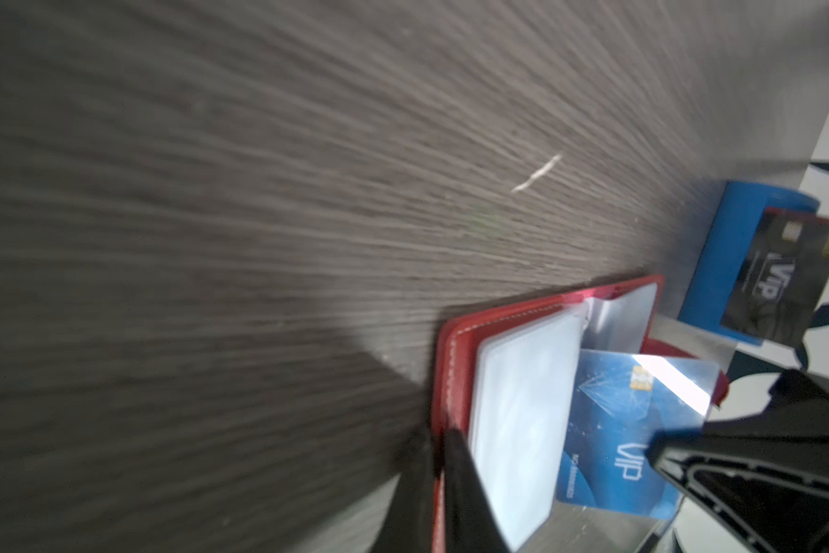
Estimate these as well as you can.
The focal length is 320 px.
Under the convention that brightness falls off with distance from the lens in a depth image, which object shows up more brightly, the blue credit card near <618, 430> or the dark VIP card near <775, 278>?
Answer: the blue credit card
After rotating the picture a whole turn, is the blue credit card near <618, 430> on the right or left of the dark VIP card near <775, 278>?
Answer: left
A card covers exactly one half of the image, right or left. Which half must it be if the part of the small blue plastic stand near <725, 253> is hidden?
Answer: right
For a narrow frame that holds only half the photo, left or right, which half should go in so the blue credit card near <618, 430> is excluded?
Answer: left
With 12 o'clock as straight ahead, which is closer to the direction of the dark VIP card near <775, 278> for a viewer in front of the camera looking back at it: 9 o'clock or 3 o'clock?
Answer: 9 o'clock
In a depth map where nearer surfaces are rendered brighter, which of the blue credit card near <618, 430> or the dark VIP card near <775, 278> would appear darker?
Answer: the dark VIP card
